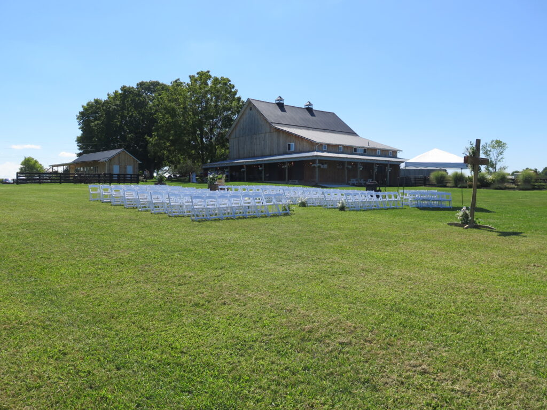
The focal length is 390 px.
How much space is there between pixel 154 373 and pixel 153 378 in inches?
1.9

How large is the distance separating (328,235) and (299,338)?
601 cm

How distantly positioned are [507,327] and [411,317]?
971 millimetres

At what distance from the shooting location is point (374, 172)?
39.8 meters

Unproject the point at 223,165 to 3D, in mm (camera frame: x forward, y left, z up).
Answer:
(48031, 6153, 4851)

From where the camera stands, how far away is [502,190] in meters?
35.7

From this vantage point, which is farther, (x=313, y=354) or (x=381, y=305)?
(x=381, y=305)

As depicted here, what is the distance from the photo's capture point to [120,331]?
3988mm

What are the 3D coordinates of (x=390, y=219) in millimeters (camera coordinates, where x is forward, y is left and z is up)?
(13438, -3980, -501)

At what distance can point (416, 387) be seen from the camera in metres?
3.13

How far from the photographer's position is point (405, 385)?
3.15m

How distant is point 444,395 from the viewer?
9.97 ft

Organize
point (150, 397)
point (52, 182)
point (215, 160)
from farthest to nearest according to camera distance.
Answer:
point (215, 160)
point (52, 182)
point (150, 397)

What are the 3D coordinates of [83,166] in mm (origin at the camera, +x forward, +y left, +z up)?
(60469, 29225, 5943)

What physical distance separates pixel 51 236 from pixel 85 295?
185 inches

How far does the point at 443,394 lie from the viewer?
305 cm

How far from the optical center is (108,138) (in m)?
65.8

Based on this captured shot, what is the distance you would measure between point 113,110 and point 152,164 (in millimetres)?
10931

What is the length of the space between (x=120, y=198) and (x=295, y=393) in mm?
16188

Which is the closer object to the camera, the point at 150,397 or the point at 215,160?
the point at 150,397

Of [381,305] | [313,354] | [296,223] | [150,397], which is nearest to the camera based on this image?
[150,397]

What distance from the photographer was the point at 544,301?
498cm

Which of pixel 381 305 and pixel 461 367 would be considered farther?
pixel 381 305
